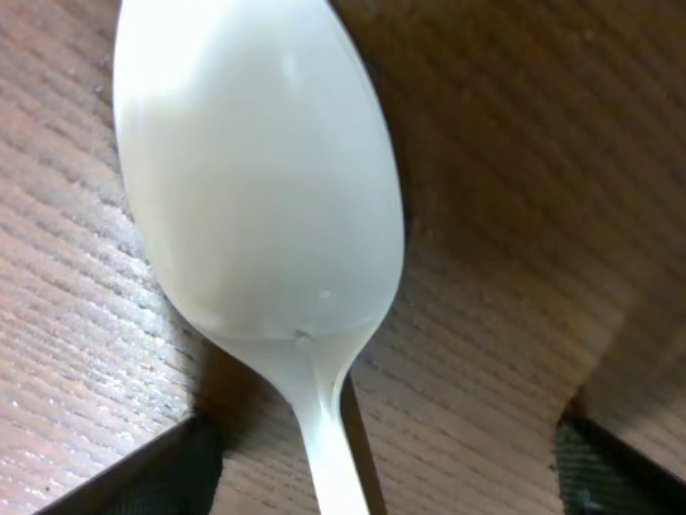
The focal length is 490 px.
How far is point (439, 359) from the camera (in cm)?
8.5
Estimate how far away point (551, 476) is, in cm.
10.2
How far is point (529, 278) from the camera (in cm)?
7.7
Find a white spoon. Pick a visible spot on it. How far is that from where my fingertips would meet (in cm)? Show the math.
Where the fingertips would meet: pixel (377, 443), depth ≈ 9.5 cm
White spoon: pixel (255, 147), depth ≈ 6.5 cm
Forward = object depth − fingertip depth = 6.5 − 9.5 = -3.0 cm
Right of the fingertips ≈ -1.6 cm
Down from the fingertips ≈ -5.0 cm
Total distance = √(forward² + right² + down²) = √((-3.0)² + (-1.6)² + (-5.0)²) = 6.0 cm
